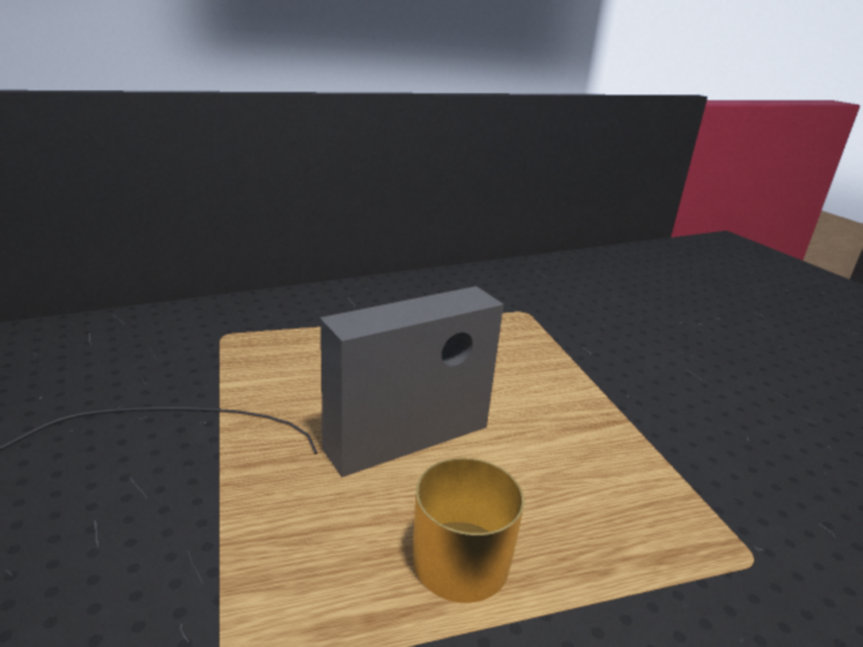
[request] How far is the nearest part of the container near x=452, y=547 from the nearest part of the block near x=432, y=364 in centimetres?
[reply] 8.6
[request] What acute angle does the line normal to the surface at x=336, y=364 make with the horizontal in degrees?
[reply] 0
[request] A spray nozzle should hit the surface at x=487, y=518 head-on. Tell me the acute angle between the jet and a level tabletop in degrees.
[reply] 2
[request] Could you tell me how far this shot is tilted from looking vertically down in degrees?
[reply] 62
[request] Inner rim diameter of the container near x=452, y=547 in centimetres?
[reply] 7.2
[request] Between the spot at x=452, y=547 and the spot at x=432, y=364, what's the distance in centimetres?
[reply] 16.9
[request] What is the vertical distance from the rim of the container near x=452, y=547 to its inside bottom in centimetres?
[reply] 6.2
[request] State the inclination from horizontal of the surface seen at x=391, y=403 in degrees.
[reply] 90
